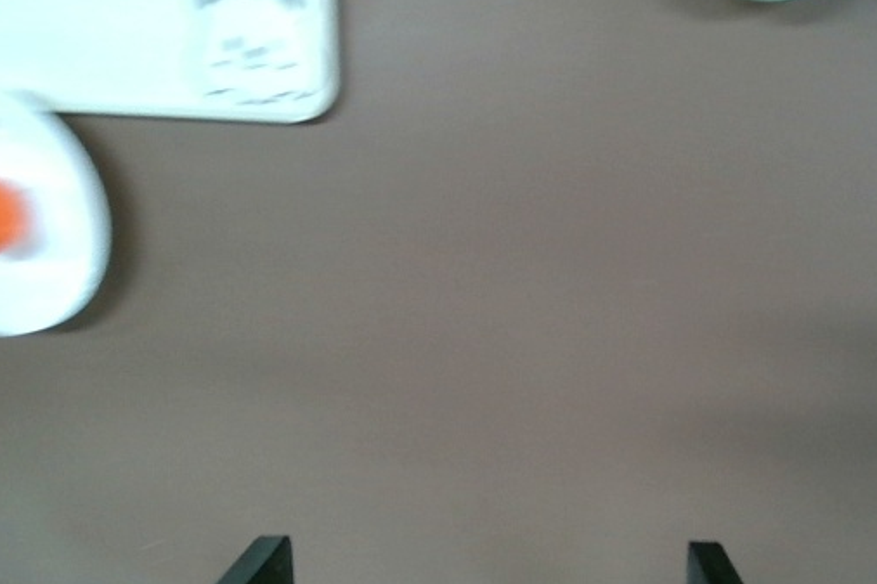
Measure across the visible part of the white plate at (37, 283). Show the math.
Physical size ≈ 18.9 cm
Opposite edges: (45, 113), (45, 326)
Size in pixels = 326 − 113 = 213 px
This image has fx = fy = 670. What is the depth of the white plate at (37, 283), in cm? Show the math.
Distance from the camera = focal length × physical size / size in pixels = 670 × 18.9 / 213 = 59.5 cm
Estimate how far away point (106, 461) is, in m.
0.68
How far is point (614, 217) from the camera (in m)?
0.56
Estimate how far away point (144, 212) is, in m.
0.60
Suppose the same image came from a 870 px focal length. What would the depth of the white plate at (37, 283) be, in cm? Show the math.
Distance from the camera = focal length × physical size / size in pixels = 870 × 18.9 / 213 = 77.2 cm
